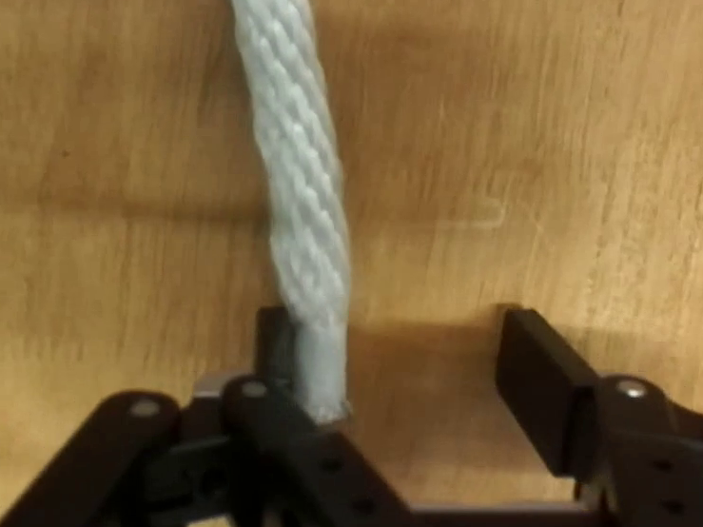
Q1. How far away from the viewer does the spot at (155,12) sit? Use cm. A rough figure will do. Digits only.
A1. 16

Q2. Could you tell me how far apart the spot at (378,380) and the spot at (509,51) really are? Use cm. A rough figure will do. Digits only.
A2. 8

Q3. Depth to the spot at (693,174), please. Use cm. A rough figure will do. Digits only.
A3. 17

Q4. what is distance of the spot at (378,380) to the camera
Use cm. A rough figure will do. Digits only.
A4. 17

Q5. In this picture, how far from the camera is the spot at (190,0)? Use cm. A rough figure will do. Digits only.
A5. 16

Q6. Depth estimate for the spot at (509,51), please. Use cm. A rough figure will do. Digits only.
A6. 17

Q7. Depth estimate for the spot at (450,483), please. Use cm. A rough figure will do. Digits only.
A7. 18

